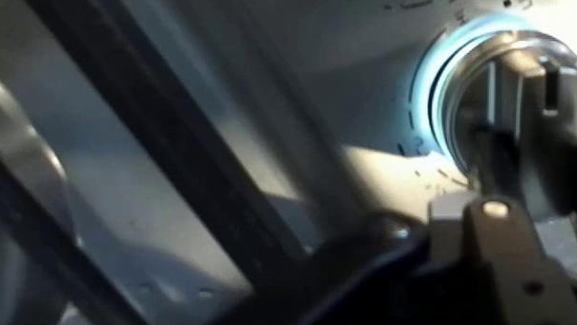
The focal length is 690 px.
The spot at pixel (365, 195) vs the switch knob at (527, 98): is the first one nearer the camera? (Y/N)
N
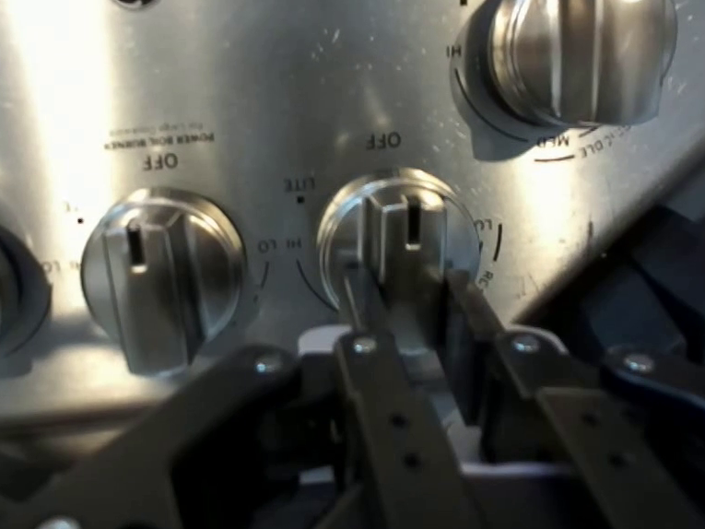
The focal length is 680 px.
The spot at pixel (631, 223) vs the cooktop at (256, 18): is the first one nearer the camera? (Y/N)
N
